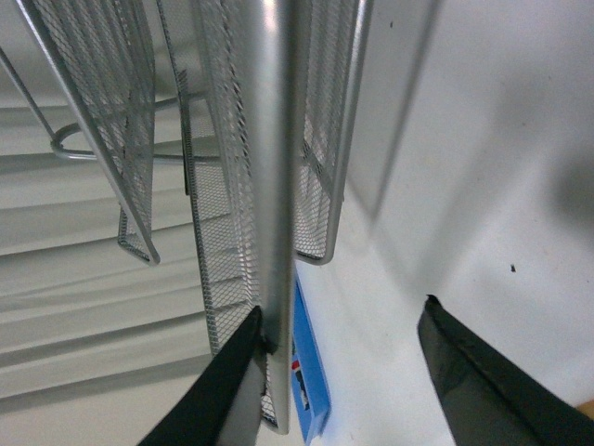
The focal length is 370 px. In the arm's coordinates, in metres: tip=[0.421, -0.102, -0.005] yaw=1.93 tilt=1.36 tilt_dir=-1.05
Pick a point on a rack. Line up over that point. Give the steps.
Rack: at (279, 139)
Going straight down, the gripper lands at: (580, 269)
Gap right in the image ≈ 0.006 m (measured in the arm's xy plane; from this camera angle, the point appears left of the landing spot)
Gap up in the image ≈ 0.054 m
Image right, in the arm's axes = (cos(yaw), sin(yaw)) = (cos(1.93), sin(1.93)) = (-0.352, 0.936)
Image up, in the arm's axes = (-sin(yaw), cos(yaw)) = (-0.936, -0.352)
Move = gap right · image right + gap up · image up = 0.006 · (-0.352, 0.936) + 0.054 · (-0.936, -0.352) = (-0.053, -0.013) m
Goal = tip + move = (0.421, -0.102) + (-0.053, -0.013) = (0.368, -0.115) m
Distance to move = √((-0.053)² + (-0.013)²) = 0.055 m
Lined up before moving (within 0.02 m)? 0.055 ≥ 0.02, so no
